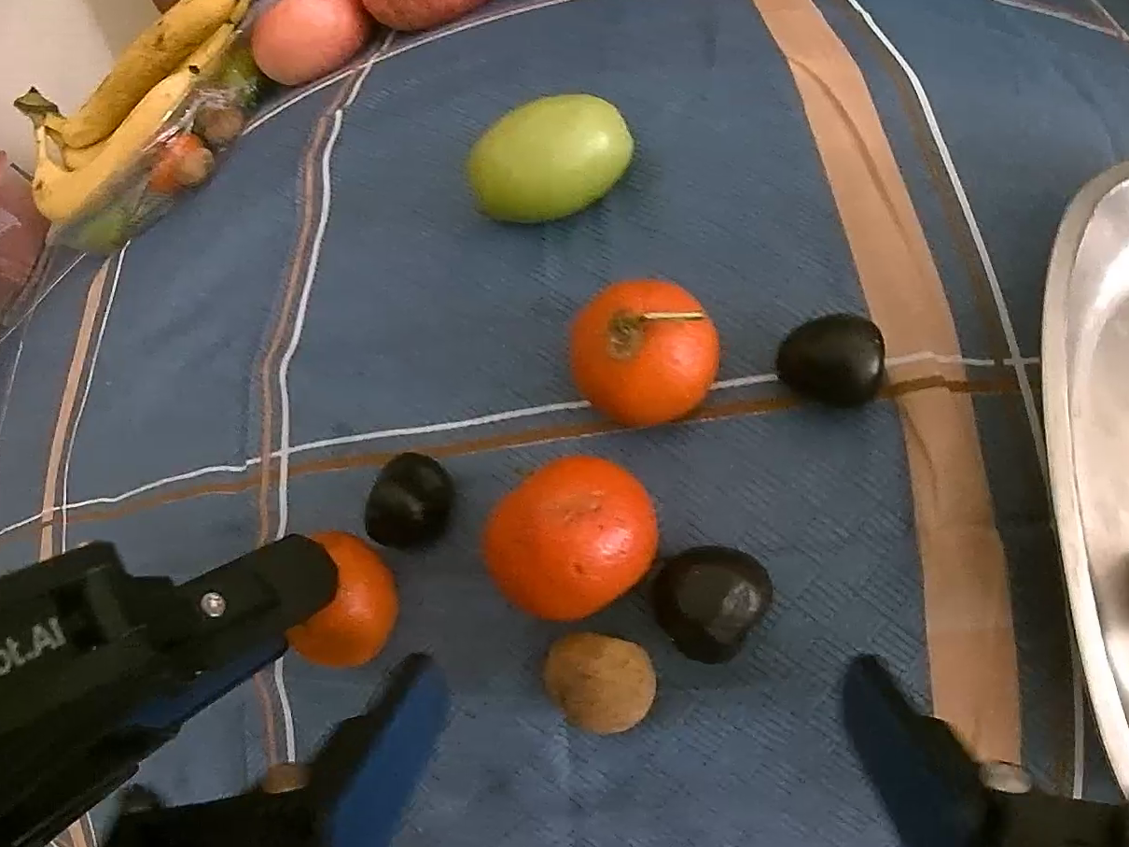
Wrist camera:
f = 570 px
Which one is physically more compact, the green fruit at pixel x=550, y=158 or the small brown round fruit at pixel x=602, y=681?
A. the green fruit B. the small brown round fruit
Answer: B. the small brown round fruit
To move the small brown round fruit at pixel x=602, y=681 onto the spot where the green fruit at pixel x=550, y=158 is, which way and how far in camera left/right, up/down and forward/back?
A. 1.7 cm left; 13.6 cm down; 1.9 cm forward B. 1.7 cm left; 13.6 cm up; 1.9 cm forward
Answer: B. 1.7 cm left; 13.6 cm up; 1.9 cm forward
